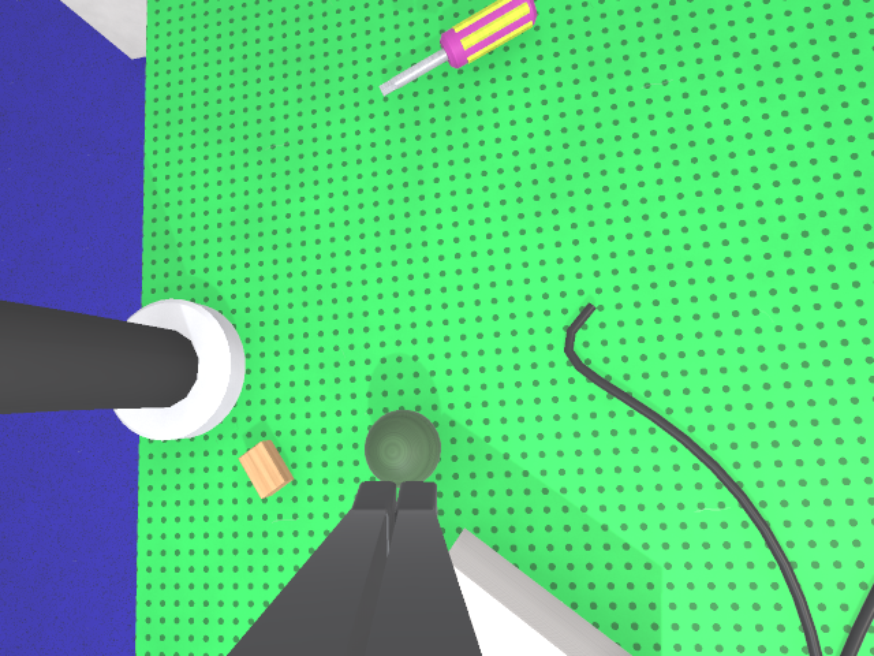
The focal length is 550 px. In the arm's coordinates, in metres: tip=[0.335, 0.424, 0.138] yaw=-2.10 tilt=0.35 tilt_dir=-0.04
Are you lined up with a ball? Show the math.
Ball: at (402, 447)
Spot straight below the gripper: (483, 446)
Error right in the picture ~ -0.038 m
Error up in the picture ~ 0.002 m
Picture right, in the arm's axes = (cos(yaw), sin(yaw)) = (cos(-2.10), sin(-2.10)) = (-0.505, -0.863)
Picture up, in the arm's axes = (-sin(yaw), cos(yaw)) = (0.863, -0.505)
Move = error right * picture right + error up * picture up = -0.038 * (-0.505, -0.863) + 0.002 * (0.863, -0.505) = (0.021, 0.032) m
Target = tip + move = (0.335, 0.424) + (0.021, 0.032) = (0.356, 0.456) m
Distance to move = sqrt(0.021**2 + 0.032**2) = 0.038 m
Lined up (within 0.02 m)? 0.038 >= 0.02, so no
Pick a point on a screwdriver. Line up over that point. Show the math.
Screwdriver: at (473, 38)
Spot straight below the gripper: (483, 446)
Error right in the picture ~ -0.001 m
Error up in the picture ~ 0.243 m
Picture right, in the arm's axes = (cos(yaw), sin(yaw)) = (cos(-2.10), sin(-2.10)) = (-0.505, -0.863)
Picture up, in the arm's axes = (-sin(yaw), cos(yaw)) = (0.863, -0.505)
Move = error right * picture right + error up * picture up = -0.001 * (-0.505, -0.863) + 0.243 * (0.863, -0.505) = (0.210, -0.122) m
Target = tip + move = (0.335, 0.424) + (0.210, -0.122) = (0.545, 0.302) m
Distance to move = sqrt(0.210**2 + (-0.122)**2) = 0.243 m
Lined up before the move (within 0.02 m)? 0.243 >= 0.02, so no
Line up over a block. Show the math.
Block: at (265, 469)
Spot straight below the gripper: (483, 446)
Error right in the picture ~ -0.130 m
Error up in the picture ~ -0.015 m
Picture right, in the arm's axes = (cos(yaw), sin(yaw)) = (cos(-2.10), sin(-2.10)) = (-0.505, -0.863)
Picture up, in the arm's axes = (-sin(yaw), cos(yaw)) = (0.863, -0.505)
Move = error right * picture right + error up * picture up = -0.130 * (-0.505, -0.863) + (-0.015) * (0.863, -0.505) = (0.053, 0.120) m
Target = tip + move = (0.335, 0.424) + (0.053, 0.120) = (0.388, 0.544) m
Distance to move = sqrt(0.053**2 + 0.120**2) = 0.131 m
Lined up before the move (within 0.02 m)? 0.131 >= 0.02, so no
